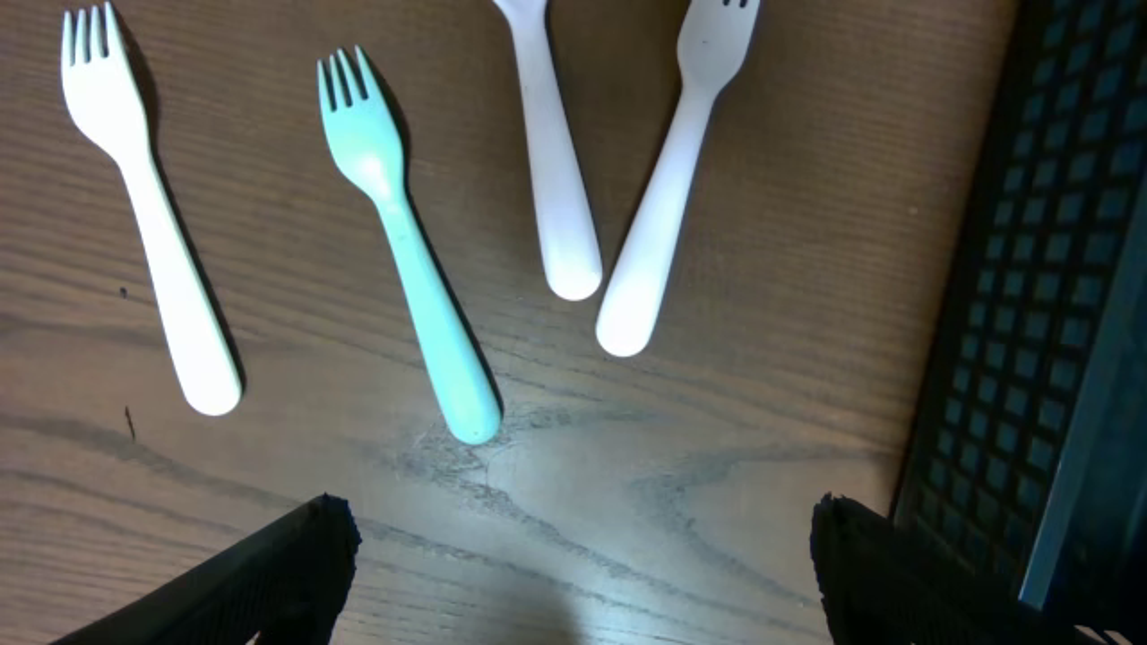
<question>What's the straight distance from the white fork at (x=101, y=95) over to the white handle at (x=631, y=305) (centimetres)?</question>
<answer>21.2 centimetres</answer>
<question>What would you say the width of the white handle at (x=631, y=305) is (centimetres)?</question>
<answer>1.7 centimetres</answer>
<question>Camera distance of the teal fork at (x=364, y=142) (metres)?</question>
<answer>0.213 metres</answer>
